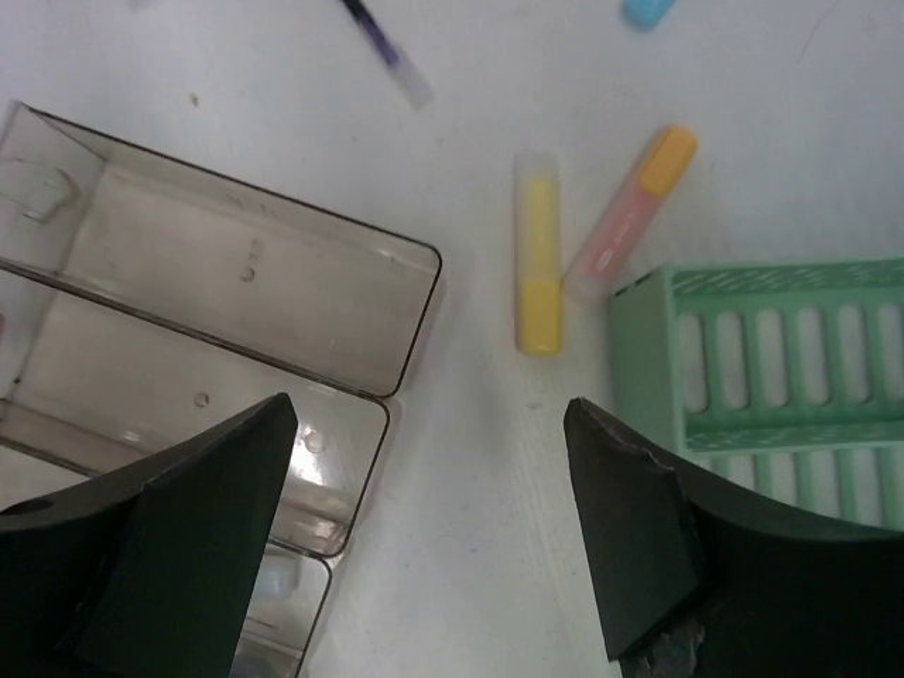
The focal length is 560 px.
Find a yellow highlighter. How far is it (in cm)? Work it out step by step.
Position in the image: (537, 276)
Edges: (537, 154), (539, 355)
Apparent size = sqrt((539 - 537)**2 + (355 - 154)**2) = 201 px
Physical size ~ 12.2 cm
Distance from the camera = focal length * physical size / apparent size = 560 * 12.2 / 201 = 34.0 cm
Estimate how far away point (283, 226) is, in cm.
33.1
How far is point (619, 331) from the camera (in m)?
0.31
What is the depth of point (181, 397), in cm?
32.5
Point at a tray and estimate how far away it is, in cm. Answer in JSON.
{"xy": [226, 311], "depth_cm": 32.8}
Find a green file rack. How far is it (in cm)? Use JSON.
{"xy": [777, 366], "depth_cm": 32.1}
